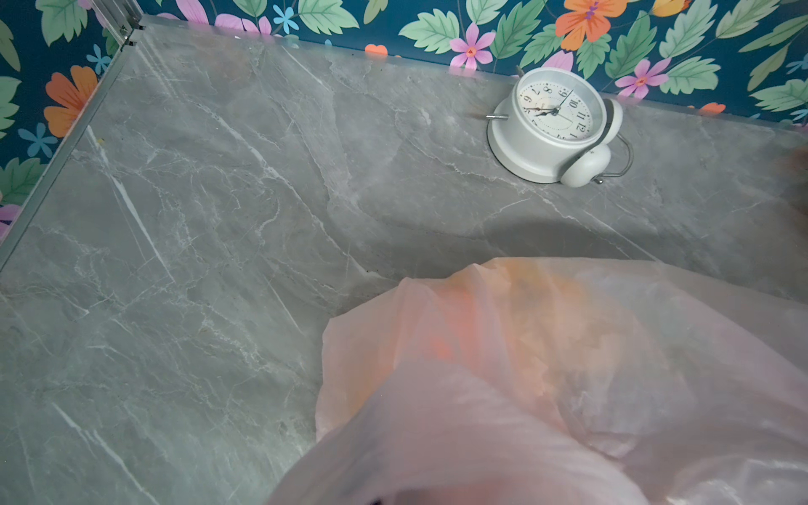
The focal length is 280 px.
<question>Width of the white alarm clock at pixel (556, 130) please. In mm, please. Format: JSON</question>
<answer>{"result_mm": 121}</answer>
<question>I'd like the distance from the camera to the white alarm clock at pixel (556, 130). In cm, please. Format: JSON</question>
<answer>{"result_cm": 29.9}</answer>
